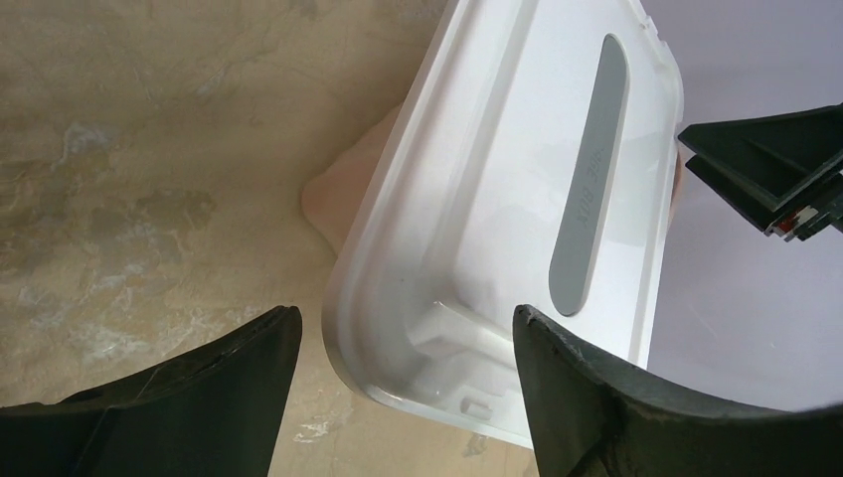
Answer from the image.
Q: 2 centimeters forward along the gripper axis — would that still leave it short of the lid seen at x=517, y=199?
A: yep
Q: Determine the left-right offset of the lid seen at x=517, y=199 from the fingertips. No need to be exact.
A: 5 centimeters right.
